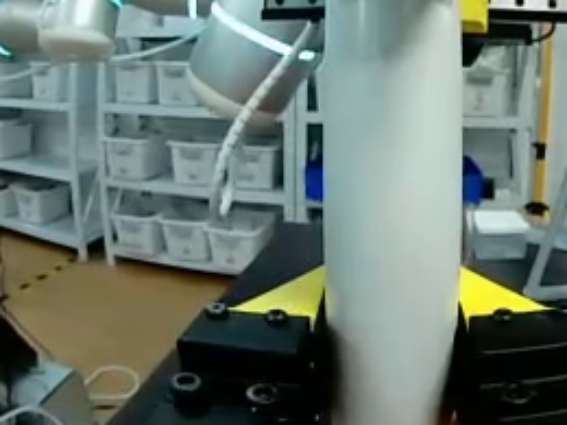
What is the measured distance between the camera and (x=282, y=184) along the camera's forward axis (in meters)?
2.48

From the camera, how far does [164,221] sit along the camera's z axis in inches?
98.78

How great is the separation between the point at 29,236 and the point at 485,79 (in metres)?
3.18

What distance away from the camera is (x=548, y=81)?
68.73 inches

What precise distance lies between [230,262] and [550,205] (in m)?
1.89

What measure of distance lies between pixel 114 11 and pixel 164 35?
173.7cm

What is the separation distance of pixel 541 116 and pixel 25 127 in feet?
11.15

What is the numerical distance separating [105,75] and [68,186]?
3.487ft

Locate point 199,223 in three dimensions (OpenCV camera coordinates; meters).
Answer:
(-0.457, 0.071, 2.491)

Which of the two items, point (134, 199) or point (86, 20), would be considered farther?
point (134, 199)

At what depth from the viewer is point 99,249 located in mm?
2959

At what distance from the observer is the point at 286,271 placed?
832 millimetres

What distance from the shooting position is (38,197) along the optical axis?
289.4 cm

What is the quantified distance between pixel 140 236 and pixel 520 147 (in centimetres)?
223.2

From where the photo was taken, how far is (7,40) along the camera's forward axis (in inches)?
28.42

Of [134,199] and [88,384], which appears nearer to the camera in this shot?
[88,384]

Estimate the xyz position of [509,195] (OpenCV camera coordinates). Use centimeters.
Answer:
(113.3, -5.7, 214.3)

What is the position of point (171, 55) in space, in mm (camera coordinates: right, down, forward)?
(-751, -954, 2779)

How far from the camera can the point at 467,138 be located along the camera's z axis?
2.50m

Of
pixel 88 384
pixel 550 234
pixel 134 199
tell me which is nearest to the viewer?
pixel 550 234

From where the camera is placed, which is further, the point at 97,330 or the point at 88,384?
the point at 97,330

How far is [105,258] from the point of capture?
111.43 inches

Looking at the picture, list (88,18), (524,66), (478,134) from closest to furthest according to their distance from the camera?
1. (88,18)
2. (524,66)
3. (478,134)
